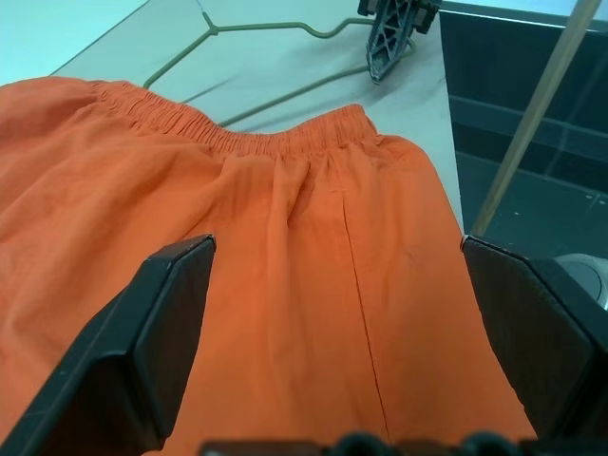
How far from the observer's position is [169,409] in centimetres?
7.0

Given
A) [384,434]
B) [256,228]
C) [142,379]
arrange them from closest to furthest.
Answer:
[142,379]
[384,434]
[256,228]

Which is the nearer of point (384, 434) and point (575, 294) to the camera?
point (575, 294)

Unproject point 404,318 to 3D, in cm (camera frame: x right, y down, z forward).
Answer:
(4.9, 4.3, 18.0)

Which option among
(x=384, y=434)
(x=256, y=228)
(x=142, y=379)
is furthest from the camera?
(x=256, y=228)

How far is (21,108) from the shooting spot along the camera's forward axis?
0.272m

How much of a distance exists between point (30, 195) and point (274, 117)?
0.189m

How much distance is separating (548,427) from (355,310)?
0.120m

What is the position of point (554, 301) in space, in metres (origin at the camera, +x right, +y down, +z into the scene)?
(0.046, 0.013, 0.068)

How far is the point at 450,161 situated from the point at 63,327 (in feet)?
0.872

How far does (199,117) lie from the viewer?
0.951 ft

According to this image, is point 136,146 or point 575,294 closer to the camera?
point 575,294

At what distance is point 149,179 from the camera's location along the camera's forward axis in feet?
0.775

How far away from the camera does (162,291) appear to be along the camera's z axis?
0.230 ft

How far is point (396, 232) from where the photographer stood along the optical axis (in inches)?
8.28

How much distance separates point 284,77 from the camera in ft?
1.222

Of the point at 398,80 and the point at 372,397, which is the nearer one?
the point at 372,397

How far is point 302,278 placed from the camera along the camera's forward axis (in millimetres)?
198

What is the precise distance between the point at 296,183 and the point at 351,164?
0.136 ft

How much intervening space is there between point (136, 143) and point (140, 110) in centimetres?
4.5

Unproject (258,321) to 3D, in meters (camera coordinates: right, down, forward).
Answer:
(-0.022, 0.046, 0.184)

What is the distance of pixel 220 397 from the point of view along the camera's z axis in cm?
16.4

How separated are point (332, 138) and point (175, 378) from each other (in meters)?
0.225
